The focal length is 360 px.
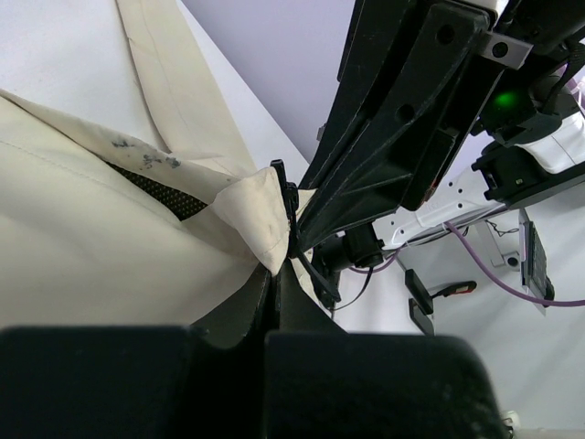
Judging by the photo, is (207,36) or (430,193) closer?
(430,193)

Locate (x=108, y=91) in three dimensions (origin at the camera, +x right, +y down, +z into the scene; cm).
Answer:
(-23.6, -16.9, 45.8)

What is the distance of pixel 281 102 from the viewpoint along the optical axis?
0.799 m

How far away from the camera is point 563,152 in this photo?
1.335 ft

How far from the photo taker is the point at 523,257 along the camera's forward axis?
0.744 m

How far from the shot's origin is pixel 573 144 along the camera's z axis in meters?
0.398

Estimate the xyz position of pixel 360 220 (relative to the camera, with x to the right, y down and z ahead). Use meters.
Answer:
(0.037, -0.001, 0.191)

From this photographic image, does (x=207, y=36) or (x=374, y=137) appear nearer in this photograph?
(x=374, y=137)

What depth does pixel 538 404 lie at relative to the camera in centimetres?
150.4

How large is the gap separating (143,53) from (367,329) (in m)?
0.672

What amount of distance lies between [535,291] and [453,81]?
32.13 inches

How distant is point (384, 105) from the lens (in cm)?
14.8

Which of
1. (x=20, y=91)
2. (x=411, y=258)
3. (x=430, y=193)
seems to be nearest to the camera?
(x=430, y=193)

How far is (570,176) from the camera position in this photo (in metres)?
0.427

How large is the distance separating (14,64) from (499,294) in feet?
4.476

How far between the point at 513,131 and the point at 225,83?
56.2cm

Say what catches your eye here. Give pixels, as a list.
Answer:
- beige fabric [260,215]

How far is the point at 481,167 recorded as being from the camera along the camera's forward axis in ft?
1.622
